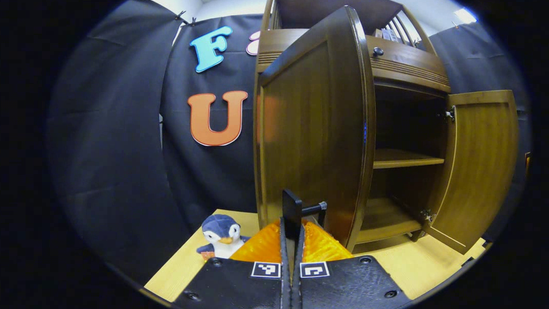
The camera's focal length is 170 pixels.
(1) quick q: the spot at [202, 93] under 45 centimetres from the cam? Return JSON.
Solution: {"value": false}
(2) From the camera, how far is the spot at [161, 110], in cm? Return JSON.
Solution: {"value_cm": 67.9}
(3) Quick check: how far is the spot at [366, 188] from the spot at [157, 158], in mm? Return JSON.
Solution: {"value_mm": 810}
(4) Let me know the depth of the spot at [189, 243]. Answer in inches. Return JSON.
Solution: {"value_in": 17.3}
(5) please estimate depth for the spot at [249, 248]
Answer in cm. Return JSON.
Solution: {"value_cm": 8.8}
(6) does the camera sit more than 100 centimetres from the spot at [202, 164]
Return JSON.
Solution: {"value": false}
